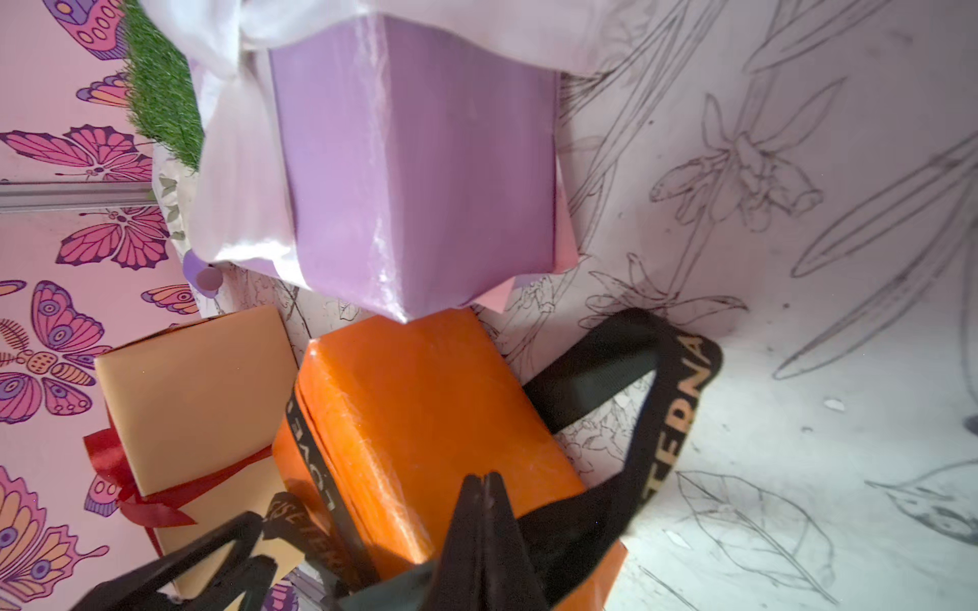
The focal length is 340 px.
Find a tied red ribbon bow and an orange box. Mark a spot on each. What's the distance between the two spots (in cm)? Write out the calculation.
Tied red ribbon bow: at (151, 512), depth: about 27.5 cm
Orange box: at (419, 412), depth: about 12.8 cm
Difference in the image plane: about 26.9 cm
Depth difference = 27.5 - 12.8 = 14.7 cm
Distance = sqrt(difference in the image plane^2 + depth difference^2) = sqrt(26.9^2 + 14.7^2) = 30.7 cm
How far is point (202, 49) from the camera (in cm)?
9.1
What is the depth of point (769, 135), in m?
0.093
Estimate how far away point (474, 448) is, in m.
0.132
